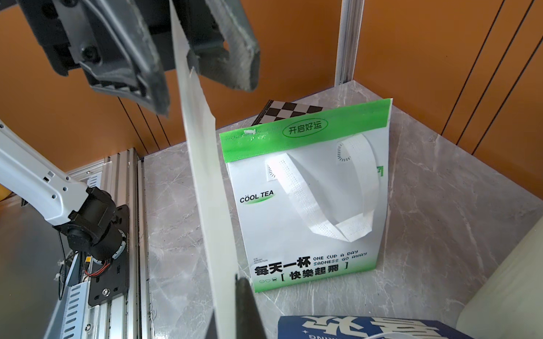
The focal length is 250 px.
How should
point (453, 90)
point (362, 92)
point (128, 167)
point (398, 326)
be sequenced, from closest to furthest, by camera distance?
point (398, 326)
point (453, 90)
point (128, 167)
point (362, 92)

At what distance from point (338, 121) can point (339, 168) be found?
1.93 inches

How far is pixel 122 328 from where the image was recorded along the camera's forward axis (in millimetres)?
394

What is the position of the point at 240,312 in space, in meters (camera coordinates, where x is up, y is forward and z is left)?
(-0.040, 0.077, 0.010)

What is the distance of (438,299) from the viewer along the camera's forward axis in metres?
0.413

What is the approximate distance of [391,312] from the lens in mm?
403

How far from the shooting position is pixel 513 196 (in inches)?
20.59

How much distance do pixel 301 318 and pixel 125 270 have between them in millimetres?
338

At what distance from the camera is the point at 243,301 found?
8.1 centimetres

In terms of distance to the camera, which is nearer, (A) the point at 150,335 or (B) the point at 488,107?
(A) the point at 150,335

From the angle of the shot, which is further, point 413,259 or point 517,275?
point 413,259

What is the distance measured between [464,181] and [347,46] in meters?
0.468

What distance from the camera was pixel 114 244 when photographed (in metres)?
0.451

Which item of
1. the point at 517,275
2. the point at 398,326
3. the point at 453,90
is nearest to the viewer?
the point at 517,275

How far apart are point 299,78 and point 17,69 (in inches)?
29.18

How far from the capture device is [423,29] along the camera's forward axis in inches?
23.23

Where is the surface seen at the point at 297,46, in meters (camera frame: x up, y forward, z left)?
(0.344, 0.729, -0.074)

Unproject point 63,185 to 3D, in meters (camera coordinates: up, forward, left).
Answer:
(-0.023, 0.342, 0.325)

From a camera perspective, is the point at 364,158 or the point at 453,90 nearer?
the point at 364,158

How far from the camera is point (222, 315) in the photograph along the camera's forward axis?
72mm

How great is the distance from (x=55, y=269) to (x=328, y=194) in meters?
0.558

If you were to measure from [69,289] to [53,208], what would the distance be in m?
0.193

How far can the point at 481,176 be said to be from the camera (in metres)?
0.554
